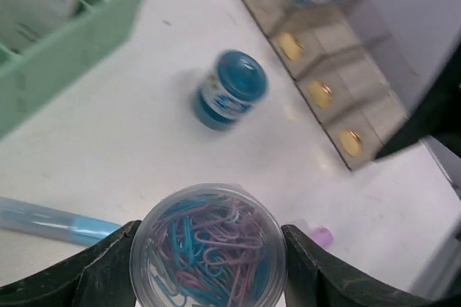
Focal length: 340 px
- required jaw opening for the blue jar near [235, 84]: 5.8 cm
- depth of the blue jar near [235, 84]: 35.2 cm
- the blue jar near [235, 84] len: 8.9 cm
